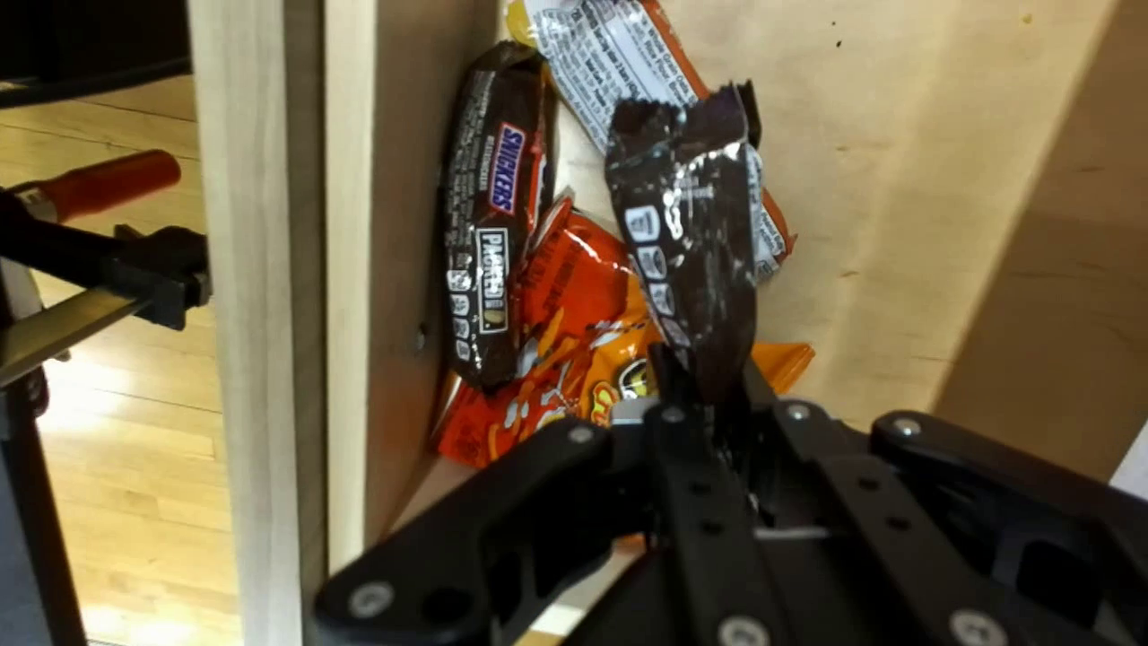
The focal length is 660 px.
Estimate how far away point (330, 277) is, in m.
0.18
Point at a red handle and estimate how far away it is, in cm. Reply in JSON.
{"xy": [117, 183], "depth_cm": 31.3}
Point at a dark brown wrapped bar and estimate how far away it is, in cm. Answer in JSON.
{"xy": [685, 216], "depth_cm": 12.4}
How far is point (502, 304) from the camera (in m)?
0.23
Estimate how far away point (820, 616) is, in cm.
8.3
